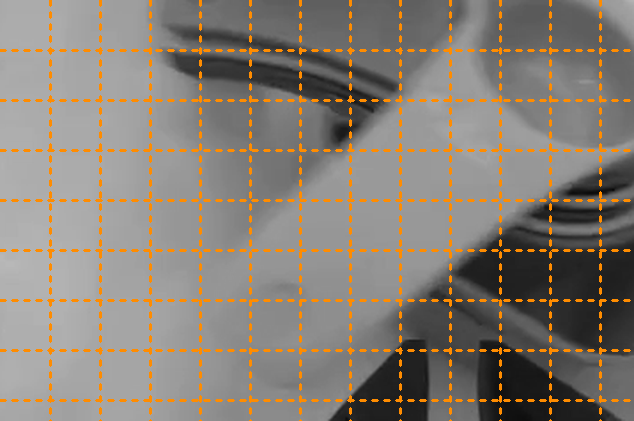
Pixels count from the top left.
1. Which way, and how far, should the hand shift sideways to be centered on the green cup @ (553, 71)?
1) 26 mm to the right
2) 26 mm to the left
1) 26 mm to the right
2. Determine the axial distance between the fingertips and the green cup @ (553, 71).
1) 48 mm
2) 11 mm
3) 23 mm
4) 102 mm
1) 48 mm
